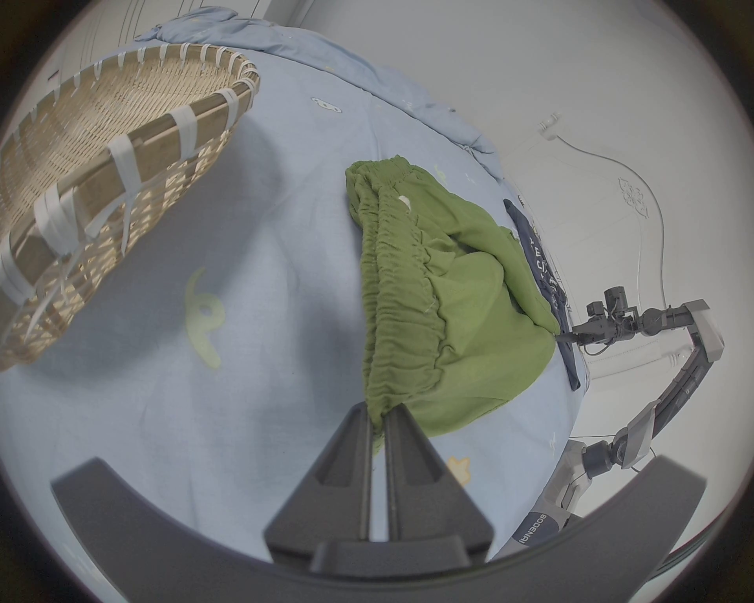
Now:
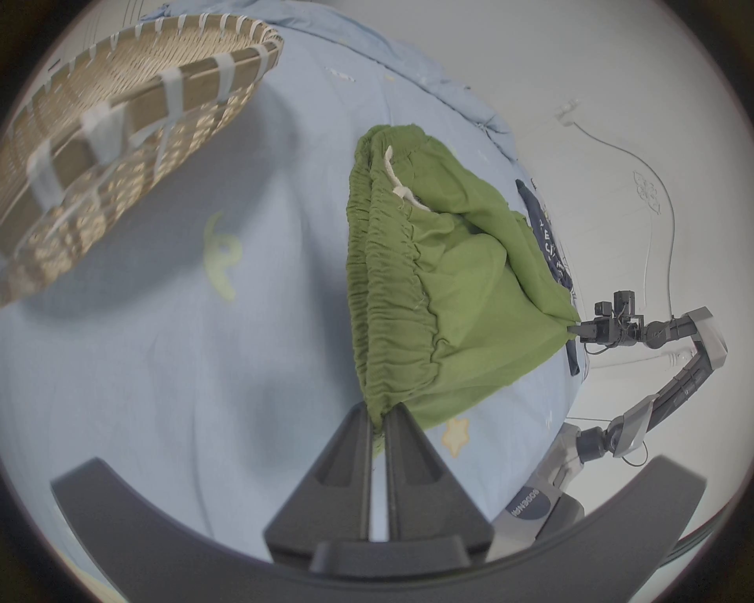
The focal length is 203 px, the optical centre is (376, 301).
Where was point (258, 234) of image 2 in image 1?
[241, 294]
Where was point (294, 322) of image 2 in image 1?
[284, 387]
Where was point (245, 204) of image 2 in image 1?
[227, 260]
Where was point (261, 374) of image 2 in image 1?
[254, 442]
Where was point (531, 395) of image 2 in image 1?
[532, 421]
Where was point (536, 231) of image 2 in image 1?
[526, 250]
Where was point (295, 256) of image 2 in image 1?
[281, 316]
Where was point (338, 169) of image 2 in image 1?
[325, 212]
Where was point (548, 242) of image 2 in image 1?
[539, 259]
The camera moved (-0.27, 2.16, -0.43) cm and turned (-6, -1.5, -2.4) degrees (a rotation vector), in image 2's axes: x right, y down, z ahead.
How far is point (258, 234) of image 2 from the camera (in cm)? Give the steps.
Match in image 1: (241, 294)
Lens distortion: too large to triangulate
Depth by eye ≈ 10.6 cm
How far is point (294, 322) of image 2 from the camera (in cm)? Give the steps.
Match in image 1: (284, 387)
Lens distortion: too large to triangulate
Depth by eye ≈ 10.7 cm
